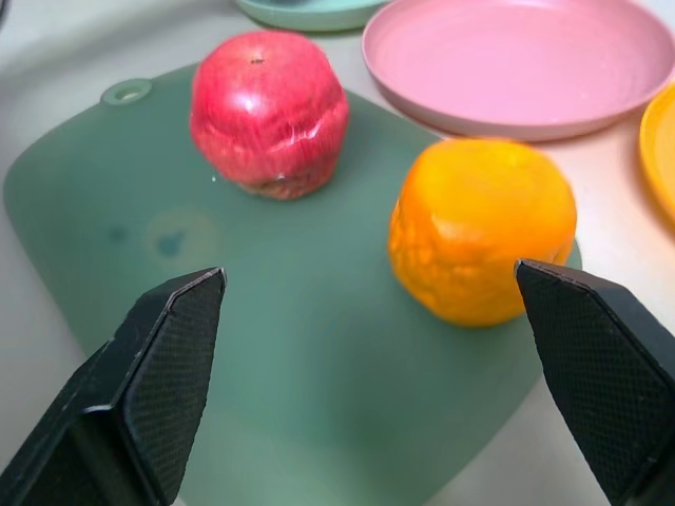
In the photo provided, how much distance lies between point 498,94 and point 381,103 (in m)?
0.076

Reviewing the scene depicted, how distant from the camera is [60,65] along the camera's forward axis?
352 mm

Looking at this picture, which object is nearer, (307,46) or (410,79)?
(307,46)

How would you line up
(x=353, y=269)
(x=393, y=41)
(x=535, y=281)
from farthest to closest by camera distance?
(x=393, y=41), (x=353, y=269), (x=535, y=281)

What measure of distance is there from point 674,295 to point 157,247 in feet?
0.784

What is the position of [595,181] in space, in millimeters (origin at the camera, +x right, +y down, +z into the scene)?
(139, -37, 218)

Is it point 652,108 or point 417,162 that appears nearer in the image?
point 417,162

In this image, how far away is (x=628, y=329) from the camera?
0.065m

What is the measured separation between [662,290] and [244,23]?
14.46 inches

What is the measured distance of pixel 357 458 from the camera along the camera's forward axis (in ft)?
0.475

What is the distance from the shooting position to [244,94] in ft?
0.576

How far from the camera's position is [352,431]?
5.92 inches

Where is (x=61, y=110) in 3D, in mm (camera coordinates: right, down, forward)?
(-201, -106, 306)

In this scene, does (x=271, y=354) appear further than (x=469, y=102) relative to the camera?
No

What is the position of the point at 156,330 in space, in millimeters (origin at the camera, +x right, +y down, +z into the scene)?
(-28, 12, 66)

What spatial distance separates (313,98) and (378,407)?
0.433 feet

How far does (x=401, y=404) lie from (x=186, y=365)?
10.2cm

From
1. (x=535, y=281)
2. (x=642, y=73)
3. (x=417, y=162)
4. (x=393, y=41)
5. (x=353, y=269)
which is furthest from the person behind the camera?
(x=393, y=41)

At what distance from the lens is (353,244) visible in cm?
20.3

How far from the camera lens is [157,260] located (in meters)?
0.207

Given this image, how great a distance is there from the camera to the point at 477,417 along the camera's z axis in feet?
0.490

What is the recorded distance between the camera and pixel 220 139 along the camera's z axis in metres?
0.183

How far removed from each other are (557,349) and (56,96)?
14.87 inches
